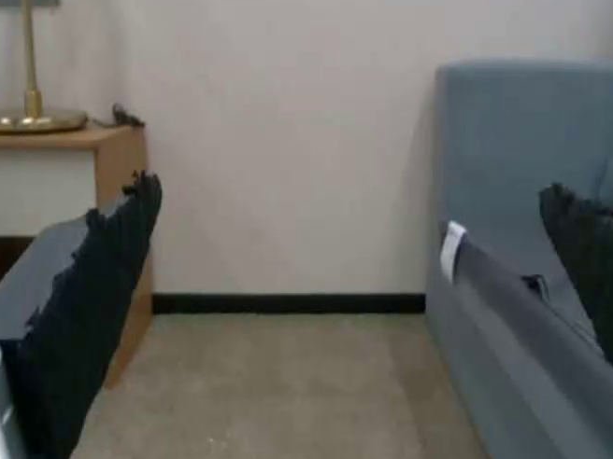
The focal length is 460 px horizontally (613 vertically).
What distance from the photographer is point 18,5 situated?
4.031ft

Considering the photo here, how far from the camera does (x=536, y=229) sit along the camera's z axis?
1.006 metres

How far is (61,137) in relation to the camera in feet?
3.229

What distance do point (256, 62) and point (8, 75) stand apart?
0.692 m

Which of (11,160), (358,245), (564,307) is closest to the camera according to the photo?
(564,307)

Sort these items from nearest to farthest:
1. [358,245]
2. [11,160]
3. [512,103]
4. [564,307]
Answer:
[564,307]
[11,160]
[512,103]
[358,245]

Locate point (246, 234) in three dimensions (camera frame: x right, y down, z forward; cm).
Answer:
(-17.9, 1.0, 135.8)

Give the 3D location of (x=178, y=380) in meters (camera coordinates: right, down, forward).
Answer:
(-0.304, 0.269, 1.107)

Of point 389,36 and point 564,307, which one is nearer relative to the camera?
point 564,307

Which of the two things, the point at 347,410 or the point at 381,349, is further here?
the point at 381,349

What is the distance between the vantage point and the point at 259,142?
1.315 metres

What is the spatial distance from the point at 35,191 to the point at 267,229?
1.985 feet

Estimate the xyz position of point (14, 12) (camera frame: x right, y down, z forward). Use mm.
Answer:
(-806, -451, 1233)

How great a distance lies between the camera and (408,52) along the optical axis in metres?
1.278

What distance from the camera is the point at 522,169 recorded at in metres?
1.162

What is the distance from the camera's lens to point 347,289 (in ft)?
4.578

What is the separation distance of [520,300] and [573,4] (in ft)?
2.909

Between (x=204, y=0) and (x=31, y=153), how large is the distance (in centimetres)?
54.7

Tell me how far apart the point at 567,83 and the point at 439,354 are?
2.029 ft

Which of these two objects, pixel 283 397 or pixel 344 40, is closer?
pixel 283 397

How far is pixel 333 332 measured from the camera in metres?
1.311

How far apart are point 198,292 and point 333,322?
1.340ft

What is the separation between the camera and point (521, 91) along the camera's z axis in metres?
1.148
